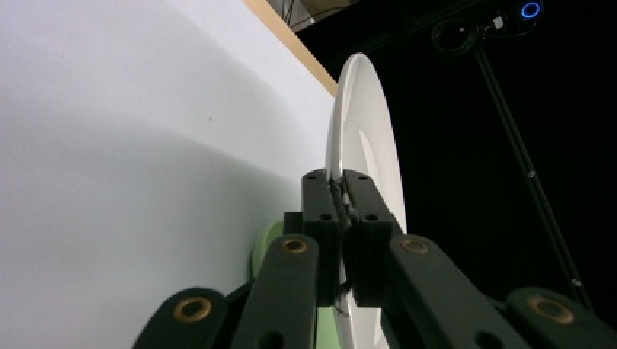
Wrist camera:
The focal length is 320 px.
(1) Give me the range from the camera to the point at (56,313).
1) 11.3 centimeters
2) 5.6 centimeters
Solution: 1) 11.3 centimeters
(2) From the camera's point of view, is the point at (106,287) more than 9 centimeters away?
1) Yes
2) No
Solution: 1) Yes
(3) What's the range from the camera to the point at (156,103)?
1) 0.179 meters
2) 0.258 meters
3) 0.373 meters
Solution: 1) 0.179 meters
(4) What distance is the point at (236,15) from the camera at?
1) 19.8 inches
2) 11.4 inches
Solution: 2) 11.4 inches
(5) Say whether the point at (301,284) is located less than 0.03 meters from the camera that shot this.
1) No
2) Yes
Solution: 1) No
